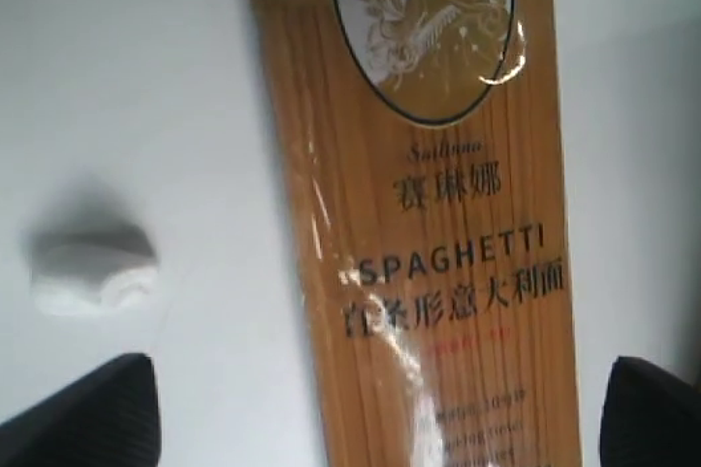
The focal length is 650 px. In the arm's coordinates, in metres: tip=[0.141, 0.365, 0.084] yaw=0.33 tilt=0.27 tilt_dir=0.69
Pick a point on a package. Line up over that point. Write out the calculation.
Package: at (434, 267)
Where the gripper would land: (303, 291)
Offset right in the picture ~ 0.040 m
Offset up in the picture ~ 0.008 m
Picture right, in the arm's axes = (cos(yaw), sin(yaw)) = (cos(0.33), sin(0.33)) = (0.946, 0.324)
Picture up, in the arm's axes = (-sin(yaw), cos(yaw)) = (-0.324, 0.946)
Move = offset right * picture right + offset up * picture up = 0.040 * (0.946, 0.324) + 0.008 * (-0.324, 0.946) = (0.035, 0.021) m
New position = tip + move = (0.141, 0.365) + (0.035, 0.021) = (0.176, 0.386) m
Distance to move = sqrt(0.035**2 + 0.021**2) = 0.041 m
Lined up to begin with (within 0.02 m)? 0.041 >= 0.02, so no
